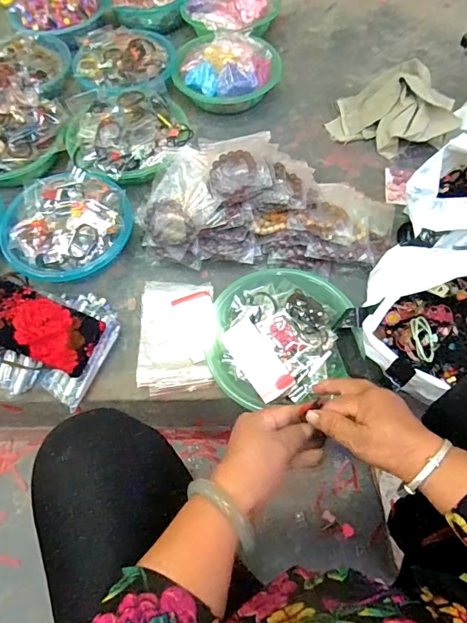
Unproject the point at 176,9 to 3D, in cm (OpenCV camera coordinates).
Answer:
(-14.4, -76.4, 109.5)

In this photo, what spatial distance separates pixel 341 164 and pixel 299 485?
25.53 inches

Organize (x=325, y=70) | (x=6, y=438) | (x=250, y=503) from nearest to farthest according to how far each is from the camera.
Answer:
(x=250, y=503), (x=6, y=438), (x=325, y=70)

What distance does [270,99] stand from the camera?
99.3 cm

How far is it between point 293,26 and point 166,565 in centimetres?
127.7

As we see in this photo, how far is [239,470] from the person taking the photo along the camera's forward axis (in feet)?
1.227

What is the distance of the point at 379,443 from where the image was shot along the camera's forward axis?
36.5 cm

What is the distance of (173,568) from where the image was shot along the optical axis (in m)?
0.325

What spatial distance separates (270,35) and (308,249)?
719 millimetres

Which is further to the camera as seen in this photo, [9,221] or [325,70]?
[325,70]

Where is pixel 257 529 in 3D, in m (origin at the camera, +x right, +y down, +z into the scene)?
(0.042, 0.381, 0.757)

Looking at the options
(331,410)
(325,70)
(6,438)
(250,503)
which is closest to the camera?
(250,503)

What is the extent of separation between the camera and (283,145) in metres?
0.926

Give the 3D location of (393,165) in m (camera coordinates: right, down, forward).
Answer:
(0.335, -0.305, 0.901)

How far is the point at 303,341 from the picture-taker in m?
0.646

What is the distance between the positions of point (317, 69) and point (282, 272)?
642 mm

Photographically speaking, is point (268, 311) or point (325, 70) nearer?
point (268, 311)

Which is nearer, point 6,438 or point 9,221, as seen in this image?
point 9,221

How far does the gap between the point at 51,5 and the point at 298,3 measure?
658mm

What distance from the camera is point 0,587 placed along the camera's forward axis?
0.748 meters

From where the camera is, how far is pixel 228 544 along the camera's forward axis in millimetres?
343

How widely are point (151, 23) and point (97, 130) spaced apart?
0.481m

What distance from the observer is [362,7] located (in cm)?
120.0
